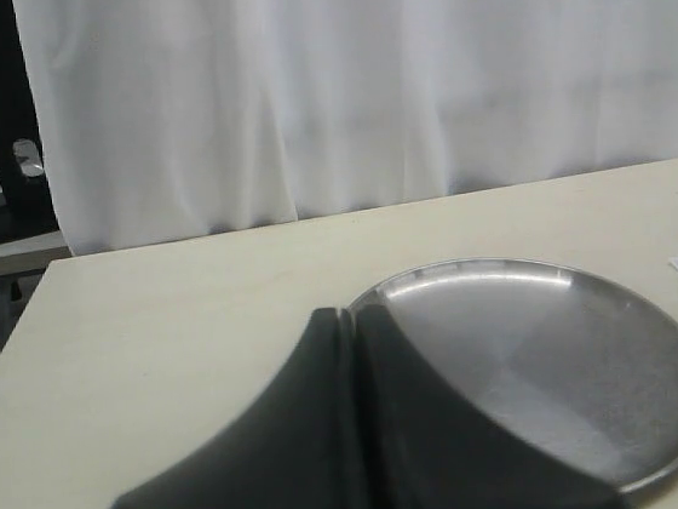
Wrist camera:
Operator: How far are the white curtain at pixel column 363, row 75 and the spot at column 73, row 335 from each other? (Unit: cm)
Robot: about 38.2 centimeters
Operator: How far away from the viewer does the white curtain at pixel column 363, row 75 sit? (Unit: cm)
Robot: about 63.4 centimeters
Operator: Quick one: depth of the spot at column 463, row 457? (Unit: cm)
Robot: about 6.7 centimeters
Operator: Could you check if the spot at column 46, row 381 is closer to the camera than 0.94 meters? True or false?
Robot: true
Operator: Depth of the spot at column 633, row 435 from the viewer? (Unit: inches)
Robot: about 14.3 inches
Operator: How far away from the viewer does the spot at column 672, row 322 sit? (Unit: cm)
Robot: about 43.9 centimeters
